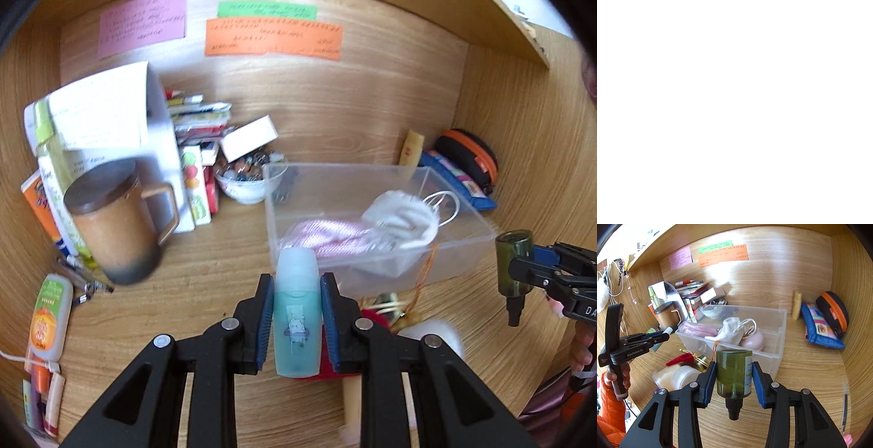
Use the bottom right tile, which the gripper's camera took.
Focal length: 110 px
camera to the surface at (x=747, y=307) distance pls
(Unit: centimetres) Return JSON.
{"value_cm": 29.3}
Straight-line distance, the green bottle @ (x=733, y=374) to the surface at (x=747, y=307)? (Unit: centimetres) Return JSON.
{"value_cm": 23.6}
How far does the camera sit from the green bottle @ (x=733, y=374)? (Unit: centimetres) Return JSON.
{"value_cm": 9.6}
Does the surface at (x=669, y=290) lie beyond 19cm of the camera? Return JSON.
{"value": true}
